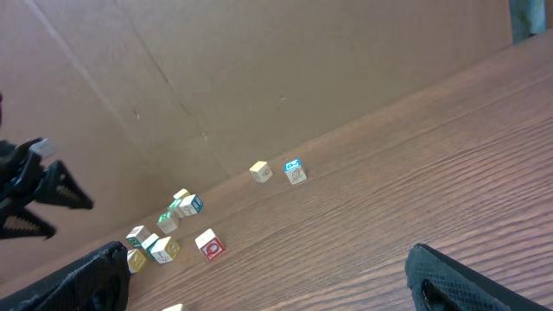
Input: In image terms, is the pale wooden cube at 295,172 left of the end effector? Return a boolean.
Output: False
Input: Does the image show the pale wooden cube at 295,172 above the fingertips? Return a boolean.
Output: True
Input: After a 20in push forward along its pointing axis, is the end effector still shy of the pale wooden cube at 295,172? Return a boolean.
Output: False
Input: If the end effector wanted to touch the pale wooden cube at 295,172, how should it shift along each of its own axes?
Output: 1.3in right; 6.4in down; 14.3in forward
